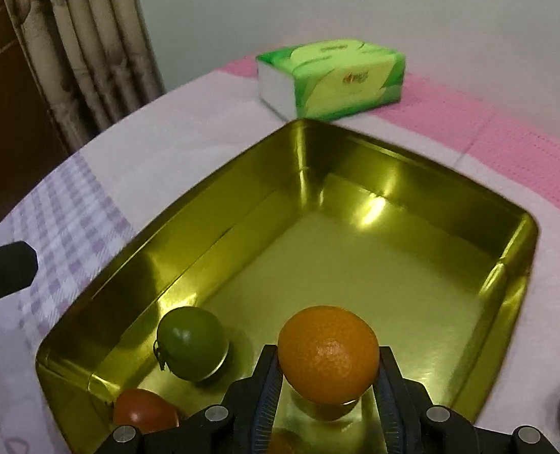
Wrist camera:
Input: How far is point (x=176, y=311) located from point (x=488, y=382) (mm)? Roughly is fine.
Output: 143
Input: How far is point (x=403, y=296) located from point (x=447, y=297) (mm)? Roughly is fine.
Output: 27
Input: How far is point (x=479, y=359) located from point (x=473, y=115) (mm)? Roughly is fine.
Output: 289
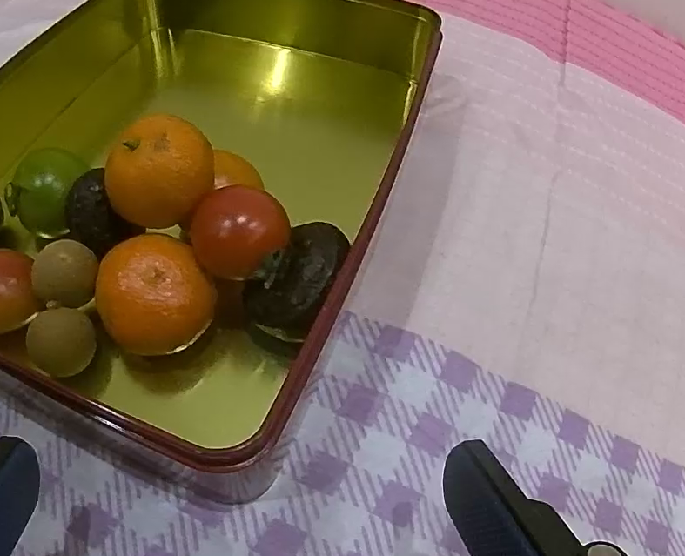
Input: How far is point (x=126, y=475) located from point (x=654, y=59) (mm)? Roughly is fine.
Output: 454
Input: How far is point (x=156, y=282) located from point (x=345, y=335) (mm)? Roughly is fine.
Output: 70
Input: How far is point (x=209, y=290) located from point (x=327, y=146) (mm)? Roughly is fine.
Output: 109
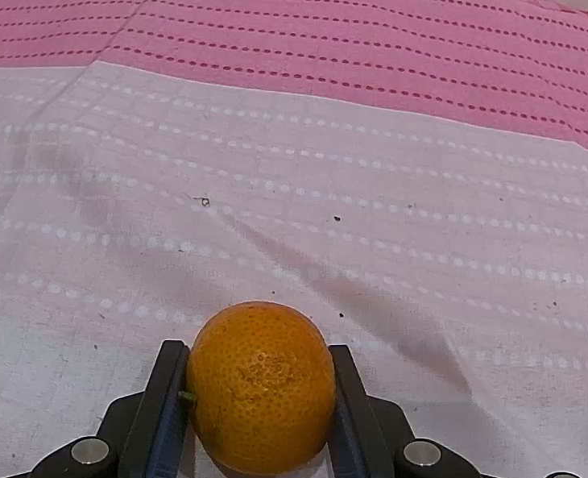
Input: How far is point (x=427, y=39) located from point (x=174, y=412) (mm)? Roughly is fine.
Output: 227
Input: How far is point (x=338, y=401) located from point (x=130, y=157) (mm)? Roughly is fine.
Output: 117
Input: How far is point (x=285, y=463) located from point (x=293, y=126) (mm)? Roughly is fine.
Output: 132
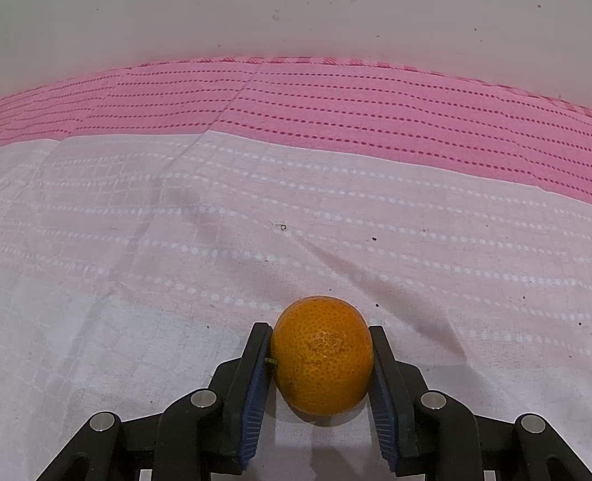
Input: How far is point (x=236, y=373) located from point (x=252, y=432) (mm)? Roughly is fine.
Output: 18
Input: How far is point (x=136, y=219) located from point (x=363, y=19) (mm)? Roughly is fine.
Output: 265
Input: How far is point (x=392, y=441) located from point (x=171, y=230) (mm)? Roughly is fine.
Output: 135
